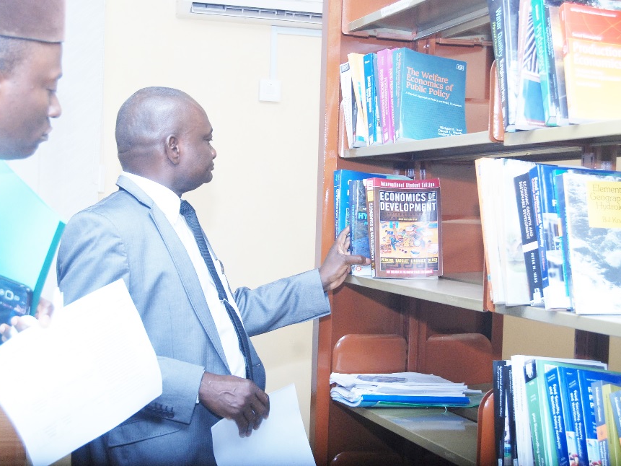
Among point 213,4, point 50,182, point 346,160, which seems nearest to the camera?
point 346,160

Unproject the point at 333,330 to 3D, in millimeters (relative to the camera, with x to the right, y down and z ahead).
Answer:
(71, 302, 1973)

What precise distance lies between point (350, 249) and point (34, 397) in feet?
3.27

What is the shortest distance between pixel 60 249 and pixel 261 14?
179cm

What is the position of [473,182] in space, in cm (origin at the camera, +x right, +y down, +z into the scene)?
(52, -16, 201)

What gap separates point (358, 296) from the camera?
2007 millimetres

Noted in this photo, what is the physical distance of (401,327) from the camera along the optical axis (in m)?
2.06

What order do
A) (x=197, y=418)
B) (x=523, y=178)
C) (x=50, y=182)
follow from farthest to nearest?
(x=50, y=182) → (x=197, y=418) → (x=523, y=178)

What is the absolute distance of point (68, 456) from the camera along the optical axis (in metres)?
2.41

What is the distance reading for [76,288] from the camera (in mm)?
1487

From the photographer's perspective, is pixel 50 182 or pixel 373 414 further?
pixel 50 182

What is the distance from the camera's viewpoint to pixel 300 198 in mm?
3160

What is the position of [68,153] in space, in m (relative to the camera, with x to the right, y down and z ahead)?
(-0.94, -0.31, 2.47)

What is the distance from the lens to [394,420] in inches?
67.8

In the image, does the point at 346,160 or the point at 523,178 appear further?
the point at 346,160

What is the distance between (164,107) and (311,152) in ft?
4.81

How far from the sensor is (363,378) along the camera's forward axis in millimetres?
1897

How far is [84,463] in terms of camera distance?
5.63ft

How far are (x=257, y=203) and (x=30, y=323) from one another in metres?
1.77

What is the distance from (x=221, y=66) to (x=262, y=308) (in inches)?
57.4

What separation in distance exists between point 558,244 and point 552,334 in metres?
0.80

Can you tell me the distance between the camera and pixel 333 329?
1.97 meters
